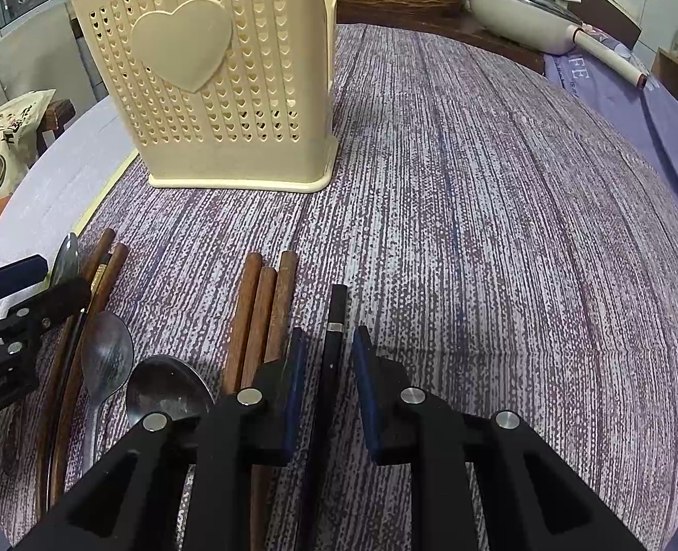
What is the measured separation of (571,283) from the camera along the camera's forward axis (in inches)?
5.76

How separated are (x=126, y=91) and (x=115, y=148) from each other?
138 mm

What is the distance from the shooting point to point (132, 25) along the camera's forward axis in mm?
89

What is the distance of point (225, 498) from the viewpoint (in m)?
0.045

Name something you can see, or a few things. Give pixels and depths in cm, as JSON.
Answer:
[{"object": "slim black chopstick", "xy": [331, 370], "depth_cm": 12.4}]

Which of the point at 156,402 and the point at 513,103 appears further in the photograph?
the point at 513,103

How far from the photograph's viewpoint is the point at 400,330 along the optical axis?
135 millimetres

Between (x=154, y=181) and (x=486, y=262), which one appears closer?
(x=486, y=262)

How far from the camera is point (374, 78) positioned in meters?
0.280

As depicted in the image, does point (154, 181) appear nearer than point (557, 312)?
No

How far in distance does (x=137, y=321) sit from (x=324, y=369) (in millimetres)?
98

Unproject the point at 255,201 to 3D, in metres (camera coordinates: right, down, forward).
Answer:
(-0.050, -0.044, 0.179)

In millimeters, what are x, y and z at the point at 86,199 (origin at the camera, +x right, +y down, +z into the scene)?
(-203, -57, 186)

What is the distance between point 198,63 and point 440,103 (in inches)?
8.78

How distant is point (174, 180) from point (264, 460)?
0.188m

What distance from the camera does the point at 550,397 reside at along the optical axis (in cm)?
11.4

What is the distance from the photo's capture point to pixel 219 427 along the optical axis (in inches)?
2.51

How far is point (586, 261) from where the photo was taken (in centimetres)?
15.4
